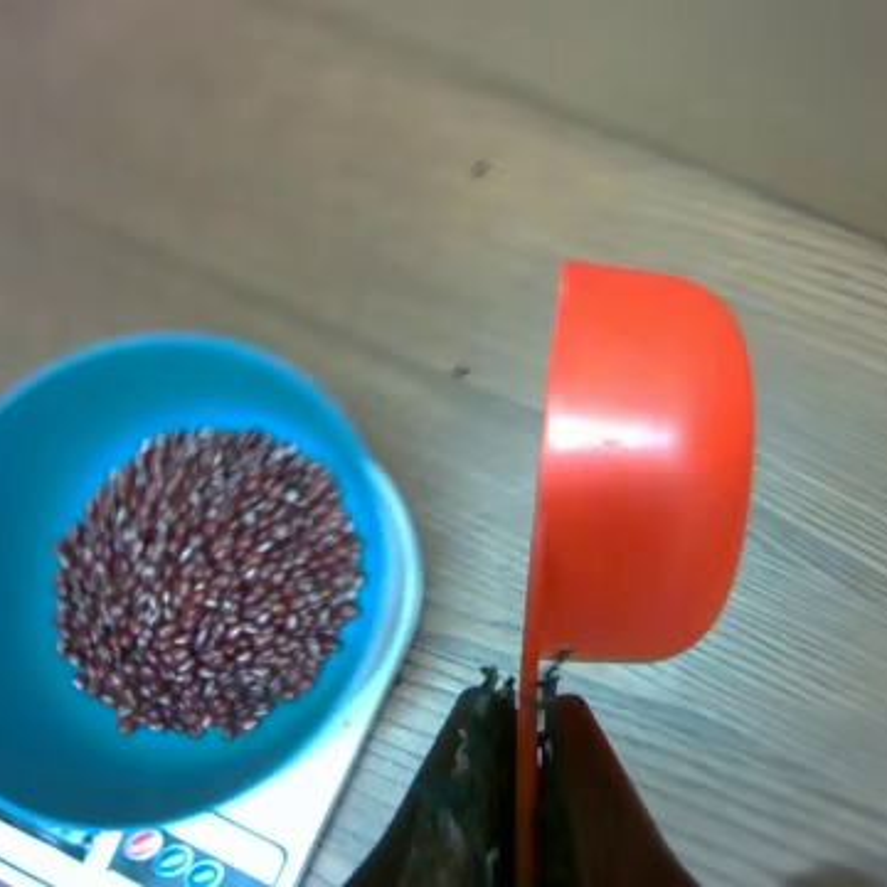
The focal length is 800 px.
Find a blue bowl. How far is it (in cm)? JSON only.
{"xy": [33, 740], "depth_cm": 28.2}
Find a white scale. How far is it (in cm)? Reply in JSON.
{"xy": [245, 846], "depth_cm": 32.0}
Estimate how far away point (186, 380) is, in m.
0.31
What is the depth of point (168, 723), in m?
0.31
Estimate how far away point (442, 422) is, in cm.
38.7
